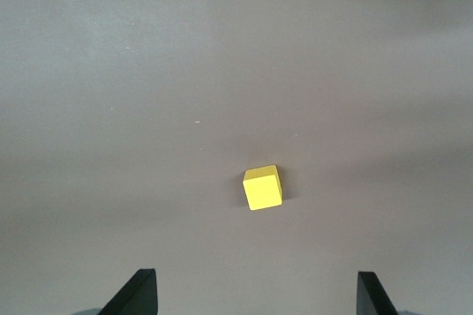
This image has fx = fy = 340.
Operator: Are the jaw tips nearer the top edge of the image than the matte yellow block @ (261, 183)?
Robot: no
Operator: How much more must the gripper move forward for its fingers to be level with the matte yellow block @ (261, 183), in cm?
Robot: approximately 33.8cm
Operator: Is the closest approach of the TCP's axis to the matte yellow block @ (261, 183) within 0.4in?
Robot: no
